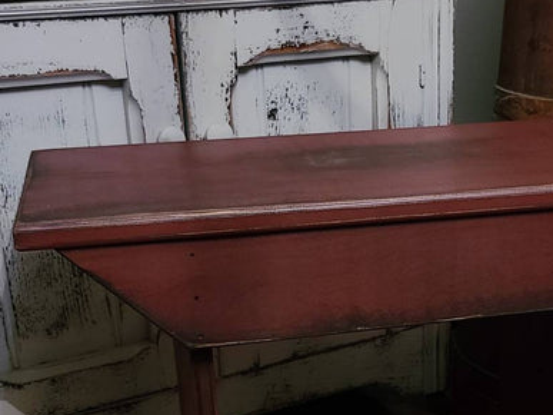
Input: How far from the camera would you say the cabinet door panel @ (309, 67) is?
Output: Seen from the camera, the cabinet door panel @ (309, 67) lies at a depth of 1.94m.
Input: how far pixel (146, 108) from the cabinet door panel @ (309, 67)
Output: The distance of pixel (146, 108) from the cabinet door panel @ (309, 67) is about 0.22m.
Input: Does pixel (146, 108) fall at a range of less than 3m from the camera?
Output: yes
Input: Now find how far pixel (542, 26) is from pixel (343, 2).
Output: The direct distance between pixel (343, 2) and pixel (542, 26) works out to 0.26m.
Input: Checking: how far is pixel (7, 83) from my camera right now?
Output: The distance between the lens and pixel (7, 83) is 1.79m.
